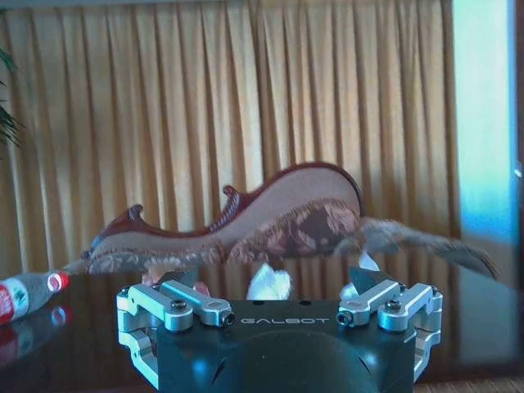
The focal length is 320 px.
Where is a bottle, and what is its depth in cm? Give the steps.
Pixel: (24, 292)
Edges: (22, 273), (38, 309)
Size in pixels = √((38 − 22)² + (309 − 273)²) = 39 px
True size ≈ 6.4 cm
Distance = focal length × true size / size in pixels = 320 × 6.4 / 39 = 52.5 cm
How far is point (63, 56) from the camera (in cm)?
234.9
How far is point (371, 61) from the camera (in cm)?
247.9
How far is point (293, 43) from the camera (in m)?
2.448
